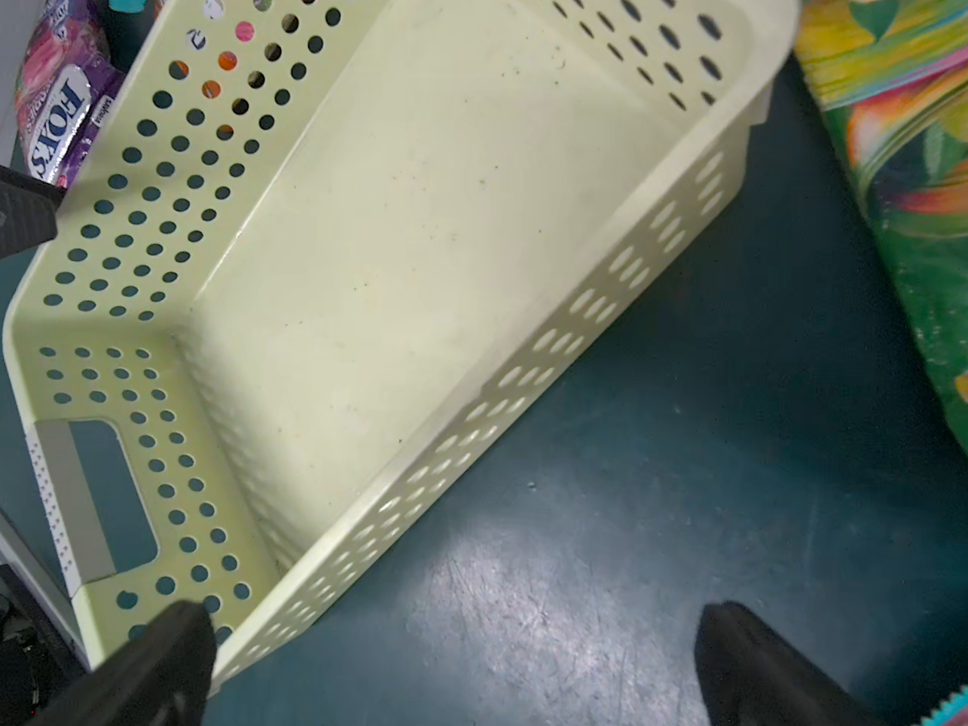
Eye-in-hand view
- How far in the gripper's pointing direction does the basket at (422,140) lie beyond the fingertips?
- 19.5 cm
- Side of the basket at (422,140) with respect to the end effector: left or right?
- left
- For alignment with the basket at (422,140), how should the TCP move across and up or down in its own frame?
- 1.4 cm left, 6.2 cm up
